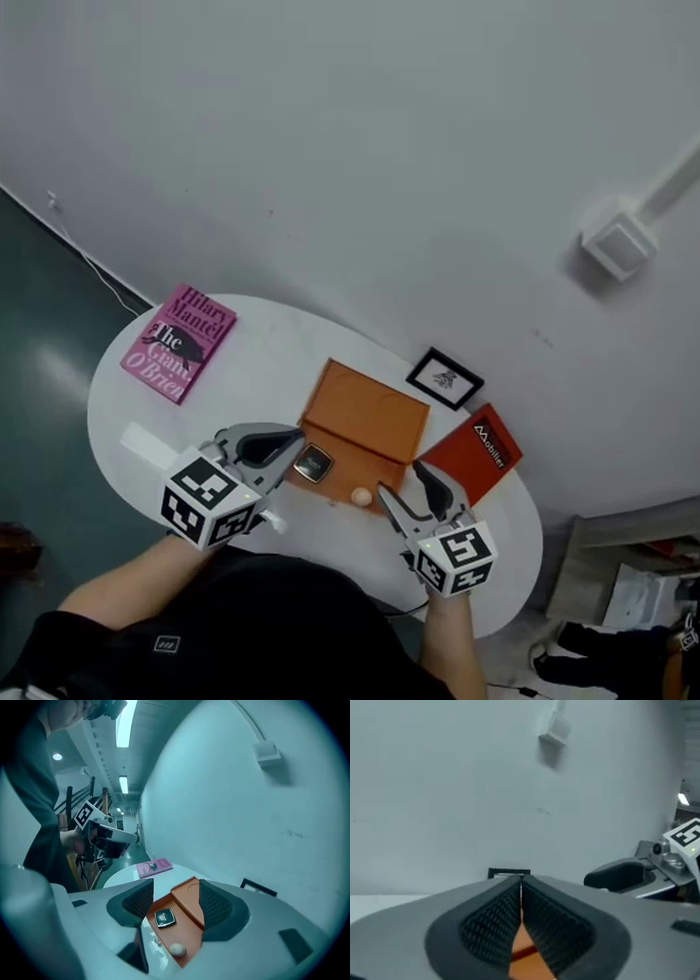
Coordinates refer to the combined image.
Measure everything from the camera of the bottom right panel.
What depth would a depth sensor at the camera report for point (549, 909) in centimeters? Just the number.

9.1

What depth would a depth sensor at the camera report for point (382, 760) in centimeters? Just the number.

28.0

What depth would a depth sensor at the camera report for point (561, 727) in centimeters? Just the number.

42.3

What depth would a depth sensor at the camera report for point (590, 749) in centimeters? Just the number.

57.4

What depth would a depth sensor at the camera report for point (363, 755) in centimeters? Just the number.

25.2

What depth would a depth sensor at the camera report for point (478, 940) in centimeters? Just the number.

7.7

